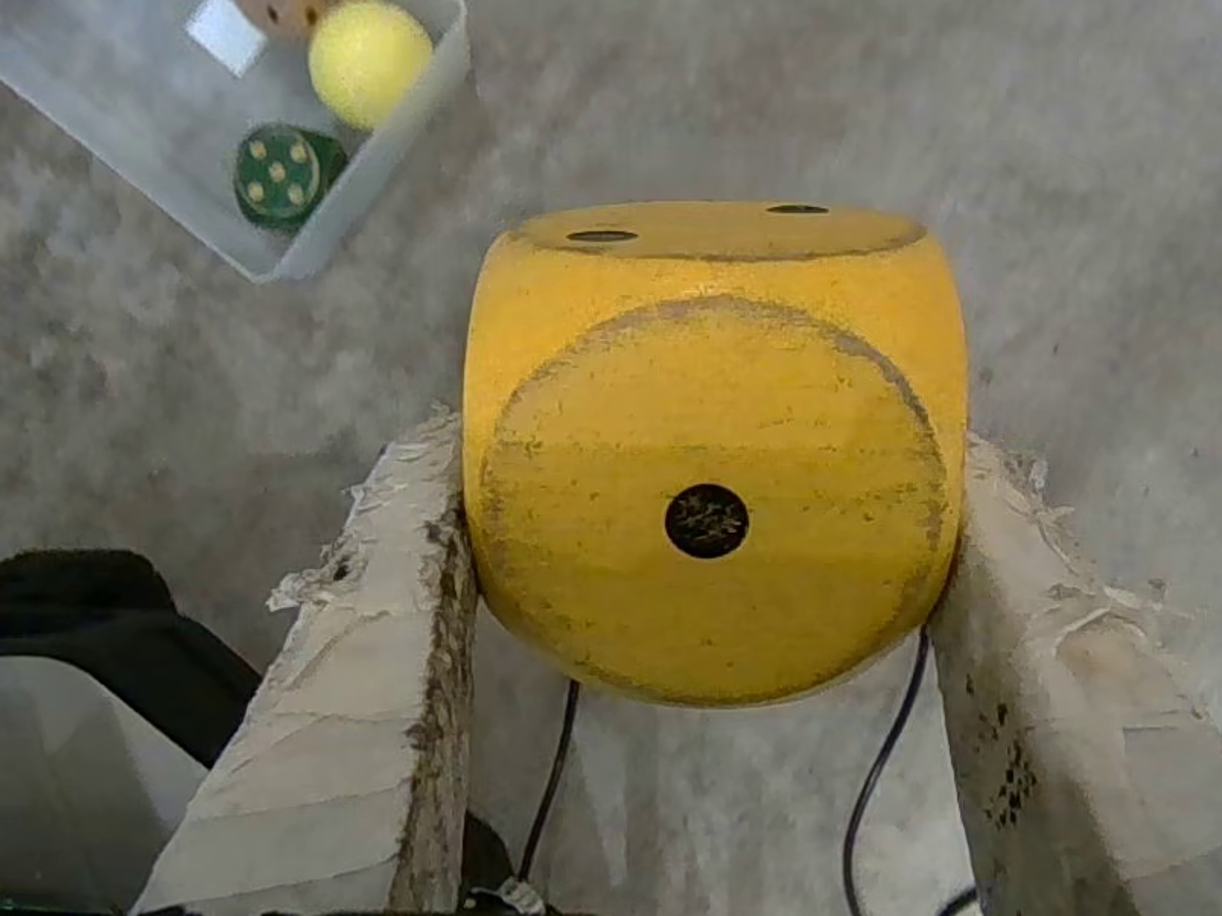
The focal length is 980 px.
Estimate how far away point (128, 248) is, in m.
0.58
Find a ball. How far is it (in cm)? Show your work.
Pixel: (372, 40)
Endpoints: (319, 23), (406, 91)
Size in the image = √((406 − 319)² + (91 − 23)²) = 110 px
Real size ≈ 5.8 cm
Depth = focal length × real size / size in the image = 980 × 5.8 / 110 = 51.7 cm
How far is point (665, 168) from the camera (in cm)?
56.4
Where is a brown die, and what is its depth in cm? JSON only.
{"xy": [283, 9], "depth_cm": 51.4}
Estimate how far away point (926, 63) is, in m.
0.55
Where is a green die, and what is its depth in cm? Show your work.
Pixel: (289, 162)
Endpoints: (273, 228), (298, 129)
Size in the image = √((298 − 273)² + (228 − 129)²) = 102 px
Real size ≈ 5.4 cm
Depth = focal length × real size / size in the image = 980 × 5.4 / 102 = 51.9 cm
